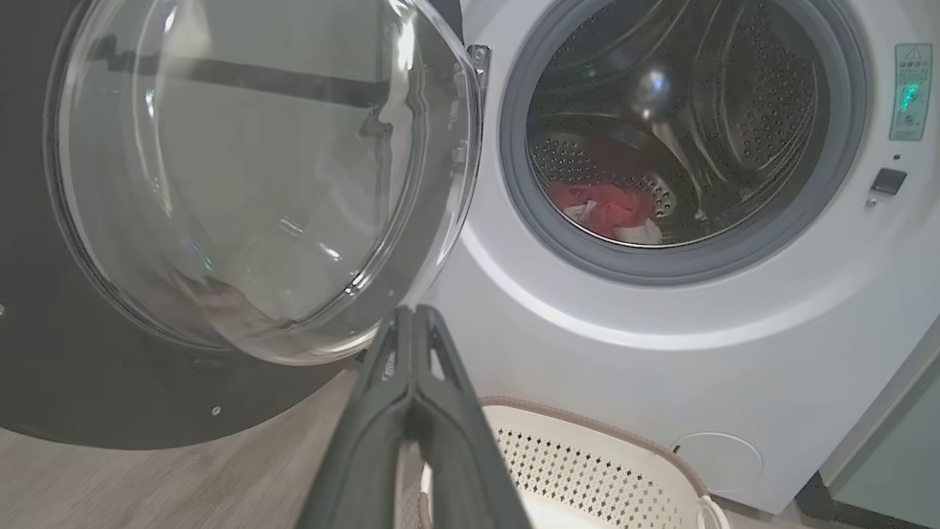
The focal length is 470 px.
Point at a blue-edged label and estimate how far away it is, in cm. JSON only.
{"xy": [912, 54], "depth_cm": 36.2}
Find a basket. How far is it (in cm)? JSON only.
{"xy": [622, 510], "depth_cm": 59.7}
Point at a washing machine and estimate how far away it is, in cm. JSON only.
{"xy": [647, 143], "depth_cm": 75.5}
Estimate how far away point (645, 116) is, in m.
0.745
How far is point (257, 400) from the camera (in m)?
0.409
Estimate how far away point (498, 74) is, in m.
0.503
